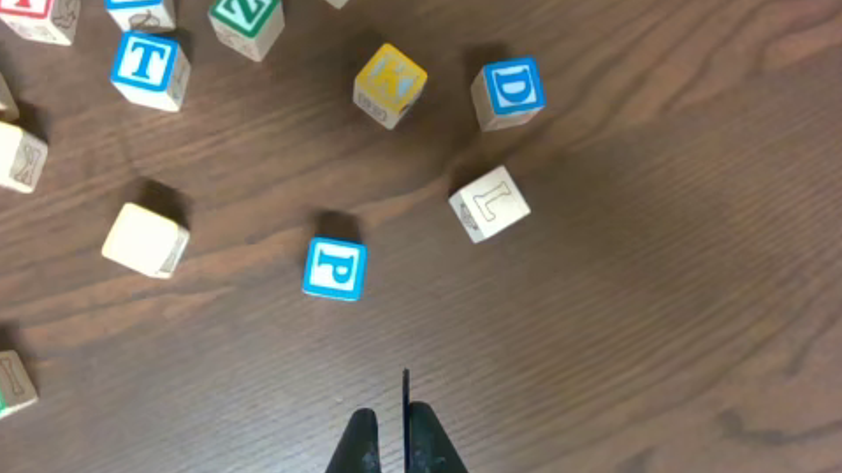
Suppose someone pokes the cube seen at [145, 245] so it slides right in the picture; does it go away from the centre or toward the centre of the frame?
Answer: Toward the centre
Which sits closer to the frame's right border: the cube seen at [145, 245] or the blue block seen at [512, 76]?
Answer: The blue block
